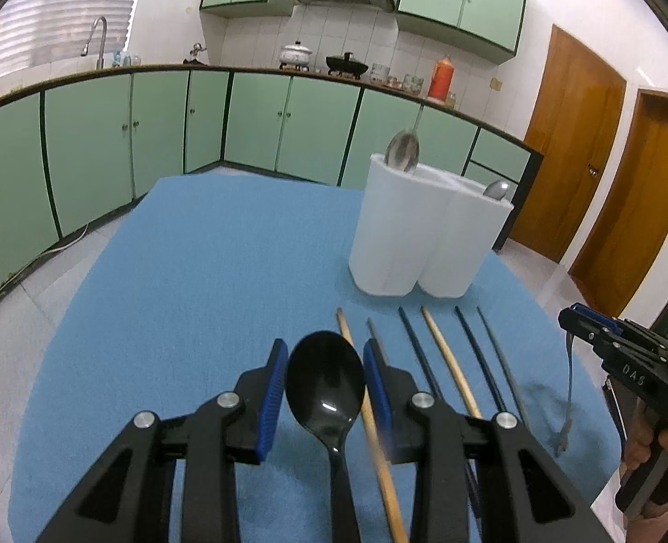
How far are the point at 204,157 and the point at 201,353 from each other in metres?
1.944

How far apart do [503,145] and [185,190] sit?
172.6cm

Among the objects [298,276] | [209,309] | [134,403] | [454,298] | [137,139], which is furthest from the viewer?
[137,139]

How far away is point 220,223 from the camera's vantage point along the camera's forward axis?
32.1 cm

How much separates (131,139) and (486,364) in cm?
158.5

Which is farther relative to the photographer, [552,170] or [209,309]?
[552,170]

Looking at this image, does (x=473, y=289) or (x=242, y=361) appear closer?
(x=242, y=361)

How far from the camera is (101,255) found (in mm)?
229

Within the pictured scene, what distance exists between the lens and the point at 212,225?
1.035 feet

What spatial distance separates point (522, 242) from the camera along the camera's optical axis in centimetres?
217.6

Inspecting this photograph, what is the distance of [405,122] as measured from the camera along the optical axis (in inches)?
58.80

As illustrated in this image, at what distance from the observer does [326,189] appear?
0.478 metres

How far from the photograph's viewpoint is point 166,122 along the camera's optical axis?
1.222 meters

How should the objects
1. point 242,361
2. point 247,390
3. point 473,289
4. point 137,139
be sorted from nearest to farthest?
point 247,390 → point 242,361 → point 473,289 → point 137,139

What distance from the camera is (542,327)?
30.0 centimetres

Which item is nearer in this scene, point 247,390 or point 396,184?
point 247,390

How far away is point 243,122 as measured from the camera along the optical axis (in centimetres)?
174.7

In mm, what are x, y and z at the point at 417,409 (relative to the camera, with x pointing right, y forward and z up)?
(25, 73, -40)

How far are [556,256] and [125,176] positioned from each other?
11.022ft

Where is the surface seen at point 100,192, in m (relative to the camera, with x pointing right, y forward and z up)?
(-1.110, 0.980, 0.393)

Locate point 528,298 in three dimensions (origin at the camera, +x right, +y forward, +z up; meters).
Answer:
(0.291, 0.352, -0.037)

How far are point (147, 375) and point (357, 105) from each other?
69.38 inches

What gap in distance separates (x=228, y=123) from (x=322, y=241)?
1929 mm
